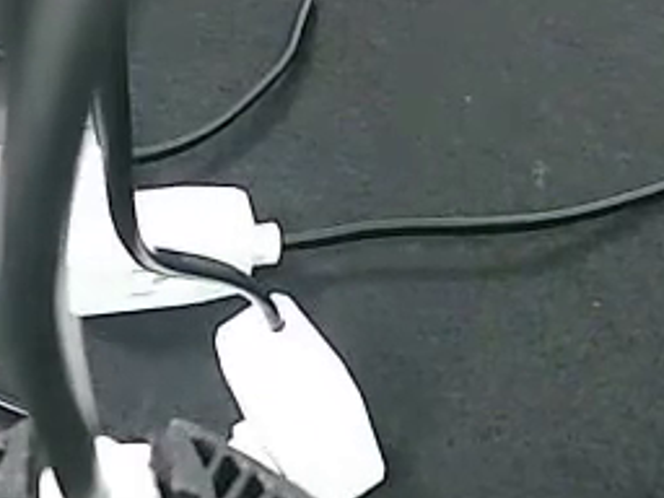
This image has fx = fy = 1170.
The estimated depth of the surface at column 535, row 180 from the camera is 321 mm.
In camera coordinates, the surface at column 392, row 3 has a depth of 357 mm.
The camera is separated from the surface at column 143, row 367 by 282 mm.
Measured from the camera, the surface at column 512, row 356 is 290 mm away.
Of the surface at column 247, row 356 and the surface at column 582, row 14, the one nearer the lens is the surface at column 247, row 356.
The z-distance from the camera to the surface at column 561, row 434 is 278 mm.
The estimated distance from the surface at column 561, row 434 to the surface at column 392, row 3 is 145 mm.
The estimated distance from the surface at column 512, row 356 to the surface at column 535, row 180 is 56 mm.
